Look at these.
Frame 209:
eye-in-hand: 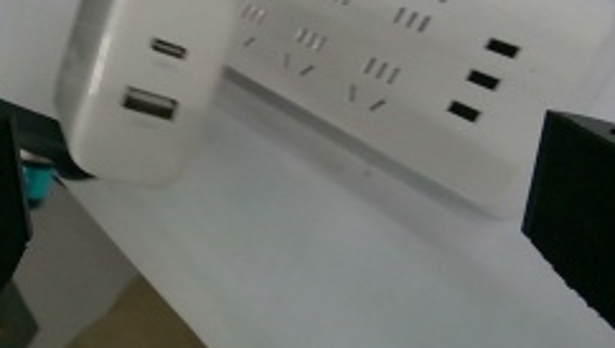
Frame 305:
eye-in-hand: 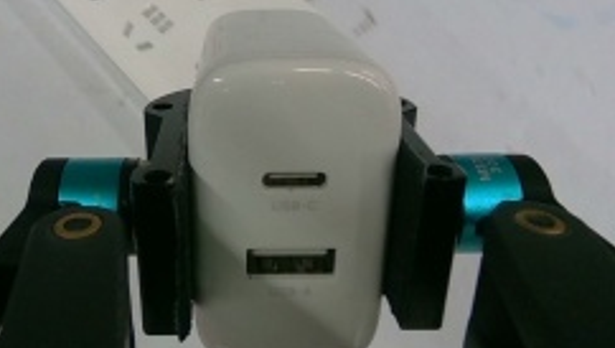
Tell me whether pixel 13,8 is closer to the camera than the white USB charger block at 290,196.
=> nope
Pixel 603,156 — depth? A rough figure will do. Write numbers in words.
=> two hundred sixty millimetres
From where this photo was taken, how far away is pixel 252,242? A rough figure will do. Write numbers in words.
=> ninety-four millimetres
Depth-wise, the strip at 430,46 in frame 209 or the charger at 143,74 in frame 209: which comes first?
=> the charger
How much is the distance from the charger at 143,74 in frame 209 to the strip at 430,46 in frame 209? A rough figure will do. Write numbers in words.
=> one hundred forty millimetres
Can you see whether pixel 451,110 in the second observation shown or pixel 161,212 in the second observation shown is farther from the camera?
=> pixel 451,110 in the second observation shown
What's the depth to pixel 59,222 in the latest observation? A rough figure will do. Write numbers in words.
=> seventy-three millimetres
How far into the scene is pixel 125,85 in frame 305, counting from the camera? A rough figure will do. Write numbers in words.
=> two hundred eighty millimetres
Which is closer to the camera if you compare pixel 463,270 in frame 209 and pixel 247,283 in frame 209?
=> pixel 463,270 in frame 209
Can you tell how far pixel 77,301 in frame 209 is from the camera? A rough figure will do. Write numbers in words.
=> one thousand four hundred forty-seven millimetres
